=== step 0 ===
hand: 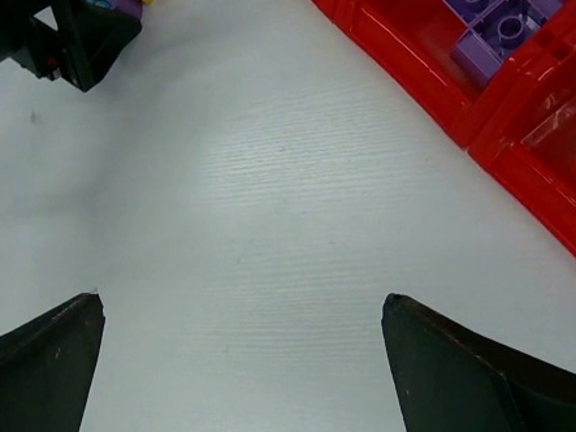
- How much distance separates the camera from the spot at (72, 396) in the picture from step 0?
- Around 120 mm.
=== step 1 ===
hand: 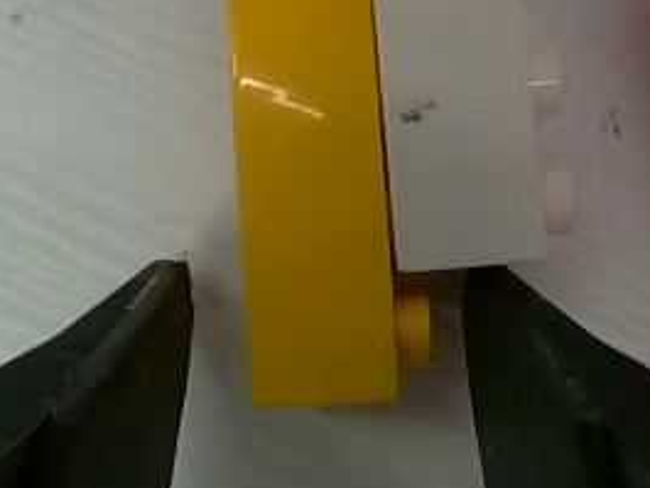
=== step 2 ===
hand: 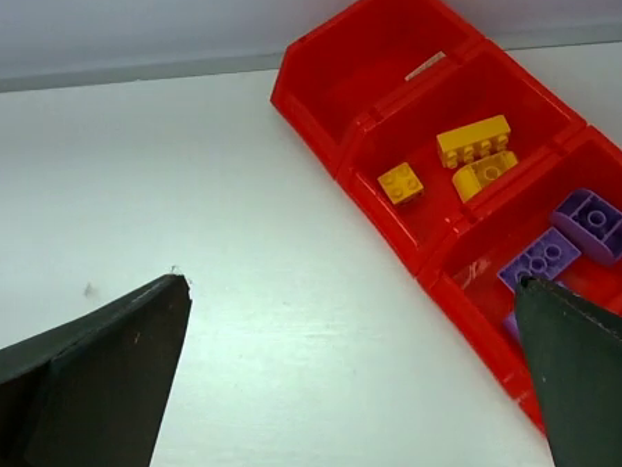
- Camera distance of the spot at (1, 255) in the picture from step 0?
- Around 496 mm.
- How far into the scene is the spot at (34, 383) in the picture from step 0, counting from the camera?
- Around 98 mm.
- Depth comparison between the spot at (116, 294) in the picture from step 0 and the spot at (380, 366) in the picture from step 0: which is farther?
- The spot at (116, 294) in the picture from step 0.
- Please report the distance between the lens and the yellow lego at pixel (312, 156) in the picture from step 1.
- Around 124 mm.
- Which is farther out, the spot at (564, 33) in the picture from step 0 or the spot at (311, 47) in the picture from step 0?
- The spot at (311, 47) in the picture from step 0.
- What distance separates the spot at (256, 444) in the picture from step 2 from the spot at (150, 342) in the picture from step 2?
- Around 356 mm.
